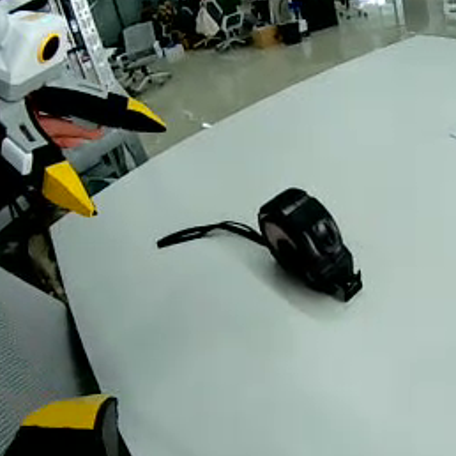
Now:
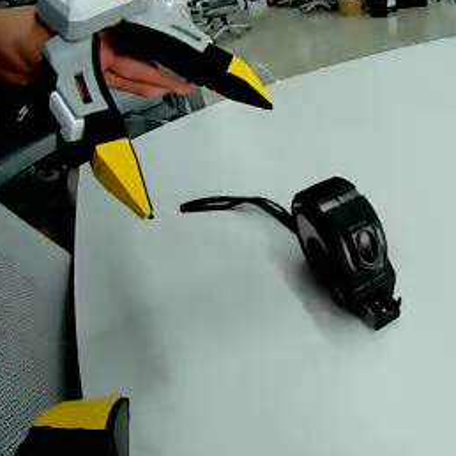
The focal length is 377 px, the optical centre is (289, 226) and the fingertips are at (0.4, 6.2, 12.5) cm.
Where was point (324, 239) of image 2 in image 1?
[291, 236]
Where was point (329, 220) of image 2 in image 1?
[292, 220]
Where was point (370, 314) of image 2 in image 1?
[339, 289]
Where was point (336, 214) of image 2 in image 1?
[296, 215]
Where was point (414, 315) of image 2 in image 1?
[376, 290]
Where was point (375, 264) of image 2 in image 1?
[334, 247]
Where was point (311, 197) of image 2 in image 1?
[274, 206]
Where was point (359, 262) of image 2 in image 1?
[322, 247]
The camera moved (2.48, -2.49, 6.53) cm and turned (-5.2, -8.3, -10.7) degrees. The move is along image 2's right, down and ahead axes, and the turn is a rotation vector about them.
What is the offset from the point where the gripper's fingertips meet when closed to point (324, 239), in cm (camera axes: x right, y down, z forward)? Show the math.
In image 1: (291, 236)
Lens distortion: small
With the camera's turn undone = (291, 236) rotated by (5.2, 8.3, 10.7) degrees = (347, 207)
Parallax in y = 207 - 239 = -32 px
Pixels from centre = 207 - 226 = -19 px
Depth = (focal length × move down - pixels from centre × move ahead) / parallax = (377 × (-2.49) - (-19) × 6.53) / (-32) = (-938.73 - (-124.07)) / (-32) = -814.66 / (-32) = 25.5 cm
Right of the camera = (x - centre x) × depth / focal length = (324 - 289) × 25.5 / 377 = 2.4 cm
Down from the camera = (y - centre y) × depth / focal length = (239 - 226) × 25.5 / 377 = 0.9 cm
From the fingertips = (right, down, depth) - fingertips = (2.4, 0.9, 25.5) - (0.4, 6.2, 12.5) = (2.0, -5.3, 13.0) cm
Between the fingers? no
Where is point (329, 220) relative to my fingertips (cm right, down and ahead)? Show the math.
In image 1: (292, 220)
Lens distortion: small
With the camera's turn undone = (292, 220) rotated by (5.2, 8.3, 10.7) degrees = (351, 191)
Parallax in y = 191 - 220 = -29 px
Pixels from centre = 191 - 226 = -35 px
Depth = (focal length × move down - pixels from centre × move ahead) / parallax = (377 × (-2.49) - (-35) × 6.53) / (-29) = (-938.73 - (-228.55)) / (-29) = -710.18 / (-29) = 24.5 cm
Right of the camera = (x - centre x) × depth / focal length = (329 - 289) × 24.5 / 377 = 2.6 cm
Down from the camera = (y - centre y) × depth / focal length = (220 - 226) × 24.5 / 377 = -0.4 cm
From the fingertips = (right, down, depth) - fingertips = (2.6, -0.4, 24.5) - (0.4, 6.2, 12.5) = (2.2, -6.6, 12.0) cm
Between the fingers? no
